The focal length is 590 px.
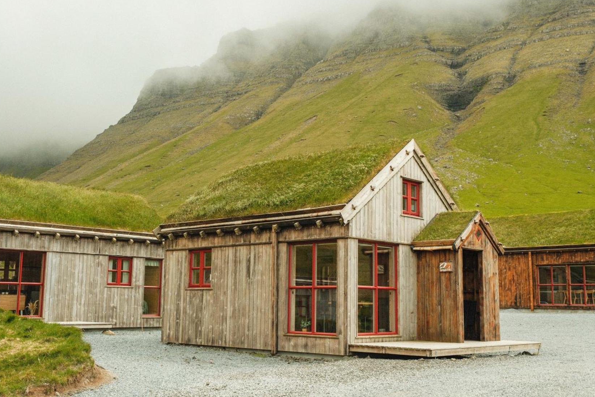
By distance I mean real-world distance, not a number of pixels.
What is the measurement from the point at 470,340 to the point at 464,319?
89 cm

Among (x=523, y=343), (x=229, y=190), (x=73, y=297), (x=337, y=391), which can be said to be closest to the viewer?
(x=337, y=391)

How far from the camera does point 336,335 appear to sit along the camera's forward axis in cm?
1636

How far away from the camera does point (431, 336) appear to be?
17782mm

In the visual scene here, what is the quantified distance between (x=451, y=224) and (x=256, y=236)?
6221 millimetres

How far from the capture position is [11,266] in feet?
84.6

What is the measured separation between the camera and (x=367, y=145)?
20.1 metres

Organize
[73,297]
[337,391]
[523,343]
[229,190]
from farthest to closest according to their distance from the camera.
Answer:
[73,297] > [229,190] > [523,343] > [337,391]

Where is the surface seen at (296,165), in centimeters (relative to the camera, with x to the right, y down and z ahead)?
(-1, -116, 2104)

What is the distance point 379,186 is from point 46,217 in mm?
15475

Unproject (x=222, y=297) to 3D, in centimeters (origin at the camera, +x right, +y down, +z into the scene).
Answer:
(-247, 326, 1948)

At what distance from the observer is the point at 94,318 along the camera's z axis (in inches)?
1023

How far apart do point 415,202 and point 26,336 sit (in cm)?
1202

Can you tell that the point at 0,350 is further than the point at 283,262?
No

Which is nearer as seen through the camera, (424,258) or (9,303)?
(424,258)

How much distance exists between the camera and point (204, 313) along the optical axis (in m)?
20.0

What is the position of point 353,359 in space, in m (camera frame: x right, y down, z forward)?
(1.51, 4.31, 15.73)

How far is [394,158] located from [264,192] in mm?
4469

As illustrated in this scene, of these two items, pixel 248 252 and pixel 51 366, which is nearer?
pixel 51 366

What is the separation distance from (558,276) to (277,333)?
2555 centimetres

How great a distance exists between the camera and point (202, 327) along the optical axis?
65.6 ft

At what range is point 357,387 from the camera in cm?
1168

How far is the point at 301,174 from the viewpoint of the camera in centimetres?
2008
